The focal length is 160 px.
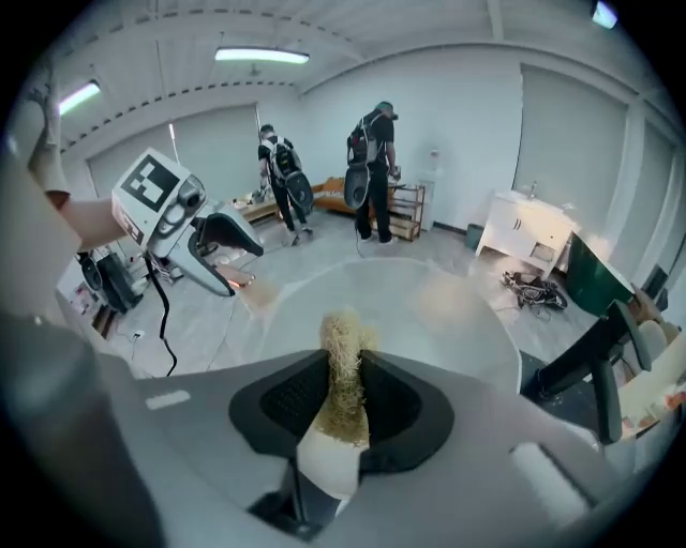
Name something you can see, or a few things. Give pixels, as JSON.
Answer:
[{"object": "scrubber", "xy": [340, 331]}]

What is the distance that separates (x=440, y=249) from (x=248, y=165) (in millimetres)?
4085

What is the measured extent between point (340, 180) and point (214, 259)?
2846 mm

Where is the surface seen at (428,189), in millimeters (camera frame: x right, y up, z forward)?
(1176, 1169, 2021)

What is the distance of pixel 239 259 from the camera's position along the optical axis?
2.16 meters

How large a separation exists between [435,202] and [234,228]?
108.25 inches

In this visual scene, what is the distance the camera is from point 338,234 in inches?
97.35

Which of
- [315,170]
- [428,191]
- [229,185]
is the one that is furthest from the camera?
[315,170]

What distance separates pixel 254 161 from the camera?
2.92m

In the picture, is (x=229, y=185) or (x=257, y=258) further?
(x=229, y=185)

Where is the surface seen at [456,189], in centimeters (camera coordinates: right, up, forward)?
(158.1, 117.4, 191.0)

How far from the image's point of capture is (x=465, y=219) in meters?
2.03

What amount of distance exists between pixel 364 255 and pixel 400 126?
208.5 cm

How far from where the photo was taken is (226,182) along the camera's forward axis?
272.6cm

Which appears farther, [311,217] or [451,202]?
[311,217]

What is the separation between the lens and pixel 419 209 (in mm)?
1980

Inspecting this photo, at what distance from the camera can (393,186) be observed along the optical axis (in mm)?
1856

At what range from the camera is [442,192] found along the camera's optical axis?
206.7 centimetres
